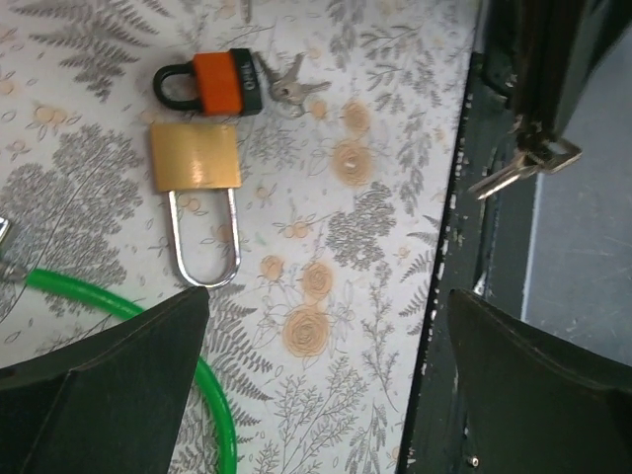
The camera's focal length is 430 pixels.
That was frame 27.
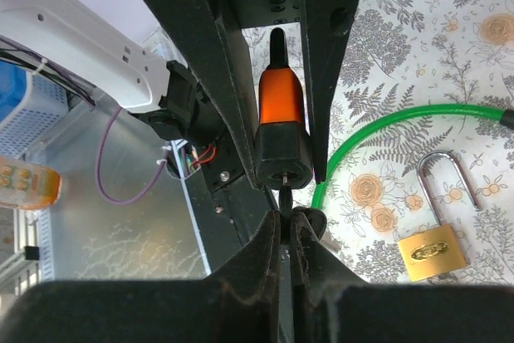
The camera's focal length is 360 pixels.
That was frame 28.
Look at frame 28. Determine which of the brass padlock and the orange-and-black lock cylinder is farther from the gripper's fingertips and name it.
brass padlock
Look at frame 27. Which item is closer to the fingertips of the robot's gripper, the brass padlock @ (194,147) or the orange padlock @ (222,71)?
brass padlock
